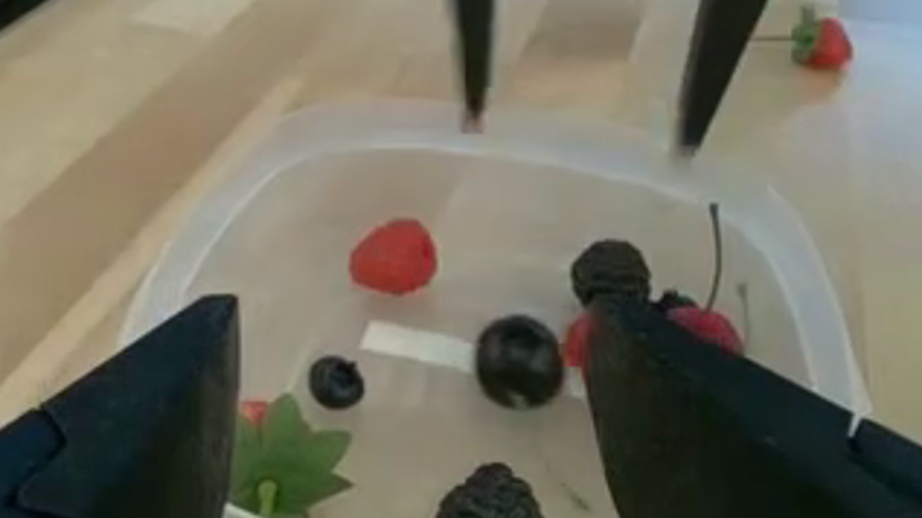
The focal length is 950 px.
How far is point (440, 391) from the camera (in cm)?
26.6
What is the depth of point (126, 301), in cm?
30.0
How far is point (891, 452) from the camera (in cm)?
6.9
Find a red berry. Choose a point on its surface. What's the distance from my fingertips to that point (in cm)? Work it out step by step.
Where the fingertips would meet: pixel (420, 342), depth ≈ 11.0 cm
Red berry: pixel (394, 257), depth ≈ 29.6 cm
Ahead = object depth − fingertip depth = 29.6 − 11.0 = 18.6 cm
Right of the fingertips ≈ 0.9 cm
Down from the fingertips ≈ 0.6 cm
Total distance = √(ahead² + right² + down²) = √(18.6² + 0.9² + 0.6²) = 18.6 cm
